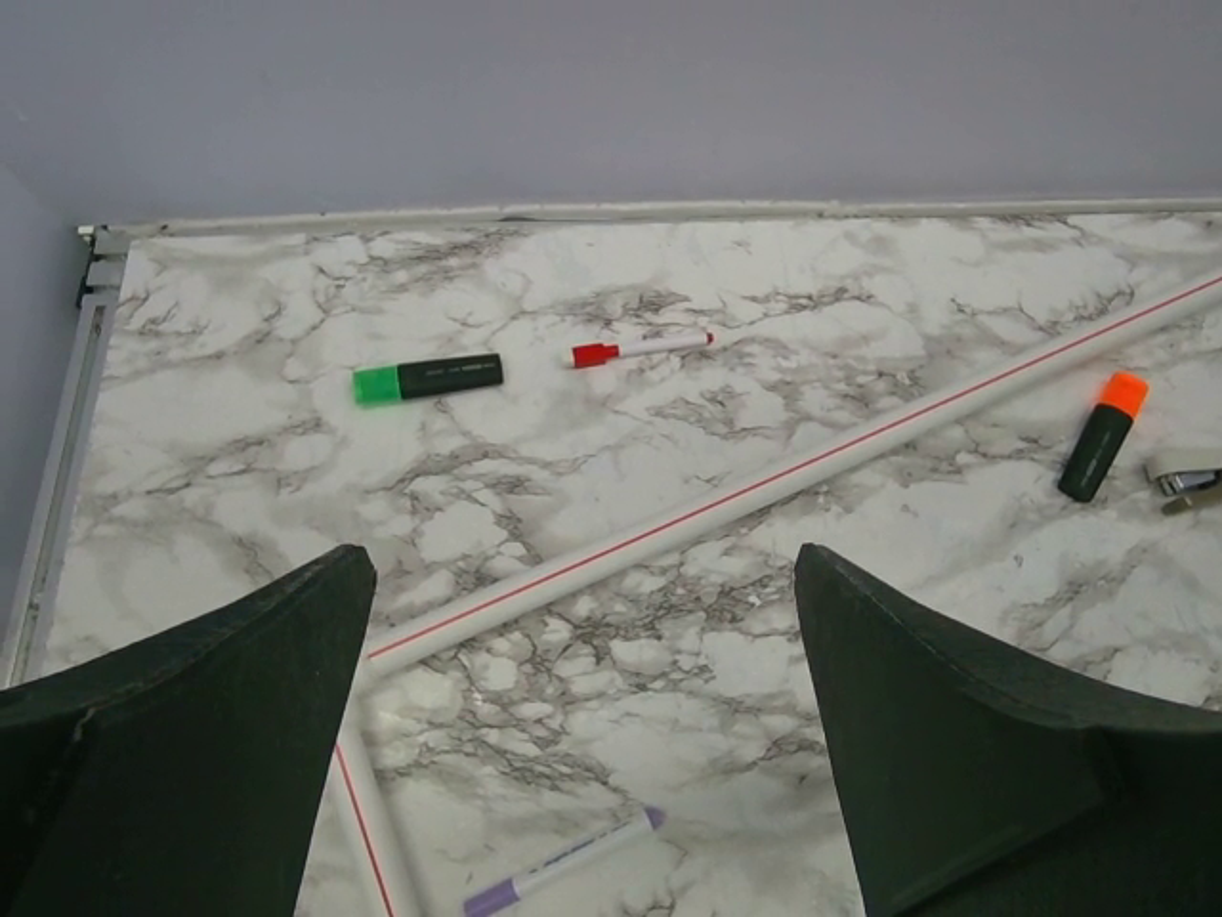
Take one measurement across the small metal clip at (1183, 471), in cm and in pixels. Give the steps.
True size ≈ 4.4 cm
Endpoints: (1183, 449), (1185, 510)
Apparent size = √((1185 − 1183)² + (510 − 449)²) = 61 px
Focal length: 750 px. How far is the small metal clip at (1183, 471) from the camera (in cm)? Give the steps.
Distance from the camera = focal length × true size / apparent size = 750 × 4.4 / 61 = 54.1 cm
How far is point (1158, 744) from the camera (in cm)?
5.1
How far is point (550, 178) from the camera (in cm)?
57.9
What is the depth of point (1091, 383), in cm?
55.5
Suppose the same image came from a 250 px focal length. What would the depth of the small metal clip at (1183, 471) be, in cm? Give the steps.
Distance from the camera = focal length × true size / apparent size = 250 × 4.4 / 61 = 18.0 cm
